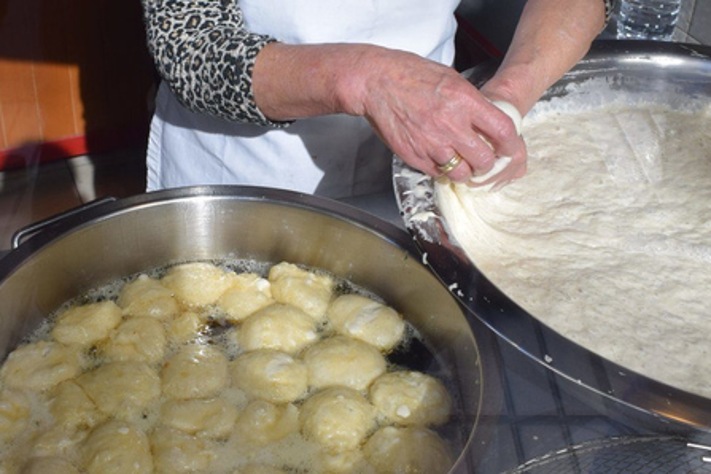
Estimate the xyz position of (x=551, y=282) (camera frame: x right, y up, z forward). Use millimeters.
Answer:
(228, -52, 1083)

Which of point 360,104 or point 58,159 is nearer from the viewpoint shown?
point 360,104

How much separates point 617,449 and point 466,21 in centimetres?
152

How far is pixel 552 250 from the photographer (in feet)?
3.75

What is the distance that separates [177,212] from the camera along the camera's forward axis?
3.43 feet

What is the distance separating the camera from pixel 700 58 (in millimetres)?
1391

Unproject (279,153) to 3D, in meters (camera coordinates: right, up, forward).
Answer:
(-0.13, 0.14, 1.49)

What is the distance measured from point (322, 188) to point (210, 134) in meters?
0.21

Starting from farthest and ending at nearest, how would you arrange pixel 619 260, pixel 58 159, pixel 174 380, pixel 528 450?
pixel 58 159 > pixel 619 260 > pixel 174 380 > pixel 528 450

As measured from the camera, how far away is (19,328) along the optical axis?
38.8 inches

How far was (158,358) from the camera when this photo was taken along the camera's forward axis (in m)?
0.99

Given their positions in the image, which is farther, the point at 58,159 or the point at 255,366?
the point at 58,159

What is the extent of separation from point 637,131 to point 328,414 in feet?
2.33

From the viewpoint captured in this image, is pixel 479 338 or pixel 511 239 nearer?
pixel 479 338

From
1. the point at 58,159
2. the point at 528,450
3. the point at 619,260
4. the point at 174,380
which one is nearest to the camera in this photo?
the point at 528,450

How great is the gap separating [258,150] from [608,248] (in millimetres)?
593

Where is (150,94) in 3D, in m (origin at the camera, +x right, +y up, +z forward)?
(-0.68, 0.47, 2.91)

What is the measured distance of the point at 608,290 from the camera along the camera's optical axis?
108 centimetres

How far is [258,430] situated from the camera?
919 millimetres

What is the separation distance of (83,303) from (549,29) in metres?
0.75

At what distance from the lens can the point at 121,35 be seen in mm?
2987

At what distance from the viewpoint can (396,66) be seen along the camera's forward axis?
1.06m

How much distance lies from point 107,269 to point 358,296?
30cm
